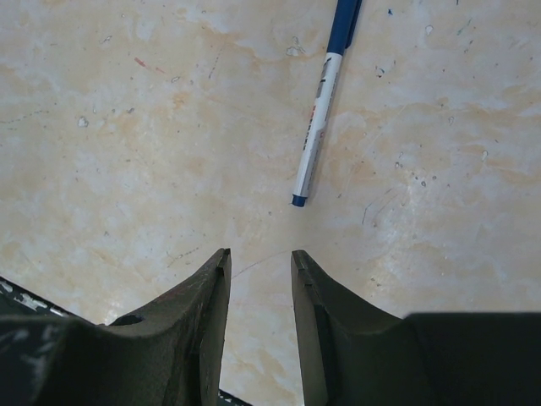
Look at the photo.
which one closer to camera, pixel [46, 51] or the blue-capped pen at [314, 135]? blue-capped pen at [314, 135]
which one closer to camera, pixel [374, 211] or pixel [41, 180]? pixel [374, 211]
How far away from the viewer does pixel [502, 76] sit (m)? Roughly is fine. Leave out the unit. 0.20
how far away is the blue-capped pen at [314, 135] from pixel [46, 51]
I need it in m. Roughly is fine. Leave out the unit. 0.22
